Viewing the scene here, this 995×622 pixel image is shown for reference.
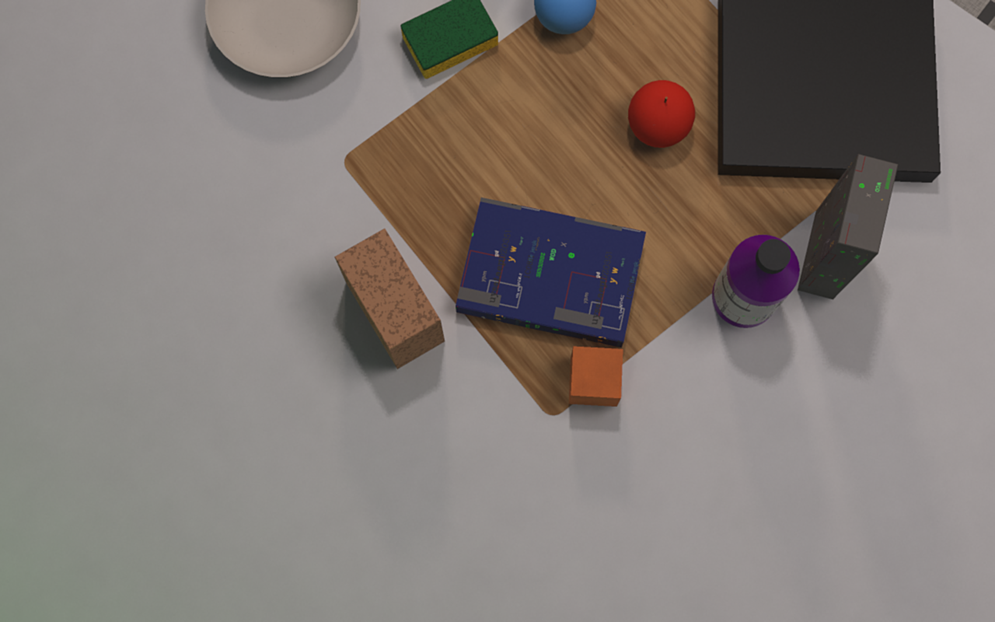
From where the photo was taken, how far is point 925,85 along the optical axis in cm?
137.5

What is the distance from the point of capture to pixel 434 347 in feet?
4.401

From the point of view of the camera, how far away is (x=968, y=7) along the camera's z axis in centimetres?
225.1

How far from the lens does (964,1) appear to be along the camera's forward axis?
88.74 inches

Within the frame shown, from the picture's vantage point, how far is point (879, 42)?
138.7 cm

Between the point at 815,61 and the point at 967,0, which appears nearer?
the point at 815,61

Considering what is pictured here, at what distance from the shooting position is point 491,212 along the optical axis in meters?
1.350

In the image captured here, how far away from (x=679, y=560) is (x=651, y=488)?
0.075 m

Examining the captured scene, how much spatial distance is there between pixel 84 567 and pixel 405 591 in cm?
31.9

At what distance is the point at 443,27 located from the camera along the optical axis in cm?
139.6

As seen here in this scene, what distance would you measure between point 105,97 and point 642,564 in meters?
0.752

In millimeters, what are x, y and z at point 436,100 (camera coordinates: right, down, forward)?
(-66, -227, 1408)

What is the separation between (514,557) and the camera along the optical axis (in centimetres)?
129.2

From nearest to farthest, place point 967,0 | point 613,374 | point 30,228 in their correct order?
point 613,374 → point 30,228 → point 967,0

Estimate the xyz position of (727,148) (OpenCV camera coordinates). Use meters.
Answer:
(0.240, -0.169, 1.359)

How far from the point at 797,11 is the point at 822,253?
0.971 feet

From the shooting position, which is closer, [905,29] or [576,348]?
[576,348]
